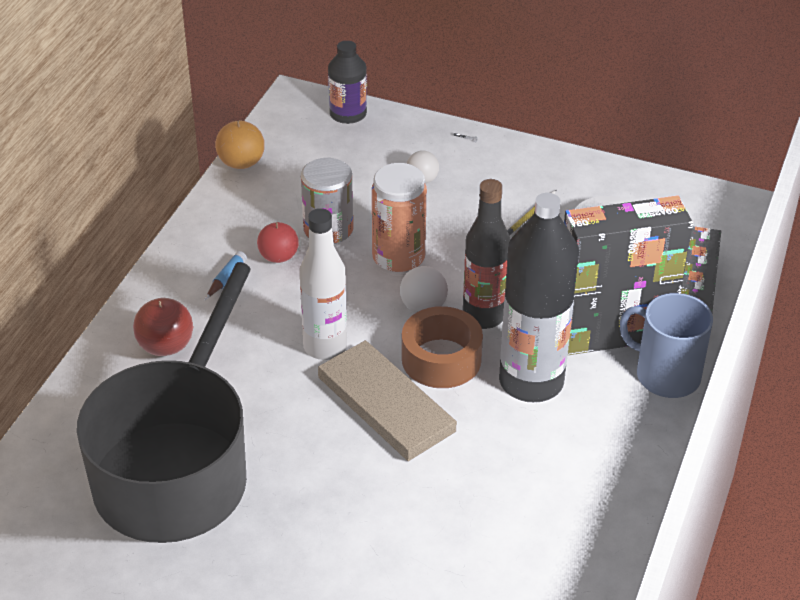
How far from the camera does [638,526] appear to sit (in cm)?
191.6

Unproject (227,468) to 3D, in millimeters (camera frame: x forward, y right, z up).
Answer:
(1866, -206, -201)

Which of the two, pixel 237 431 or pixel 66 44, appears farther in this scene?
pixel 66 44

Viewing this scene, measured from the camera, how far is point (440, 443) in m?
2.012

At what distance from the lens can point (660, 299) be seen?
205.5 cm

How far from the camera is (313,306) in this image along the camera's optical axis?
6.737 ft

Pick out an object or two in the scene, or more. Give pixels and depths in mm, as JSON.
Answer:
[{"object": "can", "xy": [329, 193], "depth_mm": 2219}]

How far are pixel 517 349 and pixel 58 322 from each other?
83.1 cm

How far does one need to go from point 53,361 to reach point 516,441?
0.850m

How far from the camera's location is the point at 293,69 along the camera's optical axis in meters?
3.752

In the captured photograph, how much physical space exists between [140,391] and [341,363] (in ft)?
0.898

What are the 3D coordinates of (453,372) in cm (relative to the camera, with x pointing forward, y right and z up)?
(206.4, 7.1, -9.6)

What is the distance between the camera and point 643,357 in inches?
81.17

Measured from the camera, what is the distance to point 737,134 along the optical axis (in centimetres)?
357.6

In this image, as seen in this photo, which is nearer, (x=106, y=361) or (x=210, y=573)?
(x=210, y=573)

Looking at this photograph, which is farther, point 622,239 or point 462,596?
point 622,239

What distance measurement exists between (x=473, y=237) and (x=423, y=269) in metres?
0.113

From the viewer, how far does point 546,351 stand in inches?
78.73
